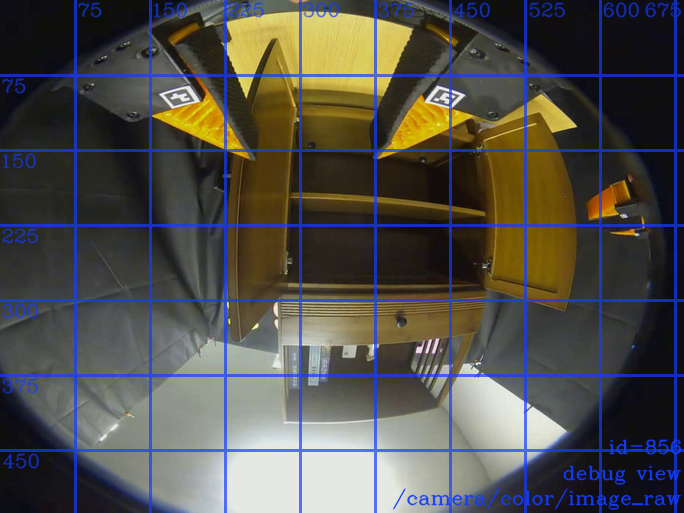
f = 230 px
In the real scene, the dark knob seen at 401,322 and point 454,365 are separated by 33 cm, point to point.
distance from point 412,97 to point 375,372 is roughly 106 cm
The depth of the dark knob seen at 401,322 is 51 cm.
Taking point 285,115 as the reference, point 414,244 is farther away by 49 cm.
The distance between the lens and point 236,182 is 19 cm.
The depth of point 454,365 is 59 cm.
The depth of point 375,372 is 89 cm.
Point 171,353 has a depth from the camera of 83 cm.
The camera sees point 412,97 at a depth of 7 cm.
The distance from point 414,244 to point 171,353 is 128 cm.
